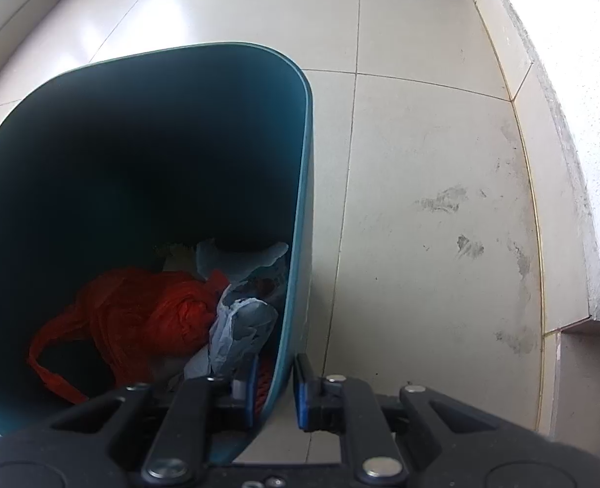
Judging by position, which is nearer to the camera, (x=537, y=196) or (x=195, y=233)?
(x=195, y=233)

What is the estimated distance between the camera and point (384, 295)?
0.41 m

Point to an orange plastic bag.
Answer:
(146, 321)

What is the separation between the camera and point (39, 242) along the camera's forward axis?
21.5cm

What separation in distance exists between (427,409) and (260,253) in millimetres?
312

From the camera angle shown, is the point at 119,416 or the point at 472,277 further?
the point at 472,277

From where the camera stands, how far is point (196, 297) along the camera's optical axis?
283 millimetres

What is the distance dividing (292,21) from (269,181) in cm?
55.6

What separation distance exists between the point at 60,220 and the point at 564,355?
52.3 centimetres

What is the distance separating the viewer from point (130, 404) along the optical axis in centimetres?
7.1

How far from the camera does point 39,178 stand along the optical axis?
0.20 metres

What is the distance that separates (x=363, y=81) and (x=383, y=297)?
0.35 meters

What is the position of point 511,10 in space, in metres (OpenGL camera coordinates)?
(0.408, 0.451, -0.499)

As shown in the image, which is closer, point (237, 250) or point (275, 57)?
point (275, 57)

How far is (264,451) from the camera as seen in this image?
1.129 ft

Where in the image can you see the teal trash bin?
(300, 218)

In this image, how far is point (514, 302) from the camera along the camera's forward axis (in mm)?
395

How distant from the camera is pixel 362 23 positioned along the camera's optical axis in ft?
2.04

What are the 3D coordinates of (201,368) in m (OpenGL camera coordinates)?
(-0.082, -0.102, -0.283)

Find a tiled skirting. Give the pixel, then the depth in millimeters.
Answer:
(544, 148), 418 millimeters
